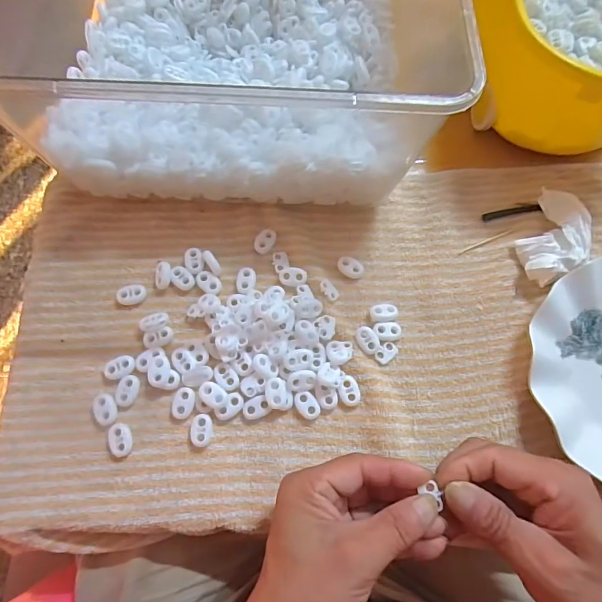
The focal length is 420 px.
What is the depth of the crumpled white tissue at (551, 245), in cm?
35.0
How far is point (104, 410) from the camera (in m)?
0.294
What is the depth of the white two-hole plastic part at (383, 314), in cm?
33.3
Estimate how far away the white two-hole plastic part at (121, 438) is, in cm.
29.3
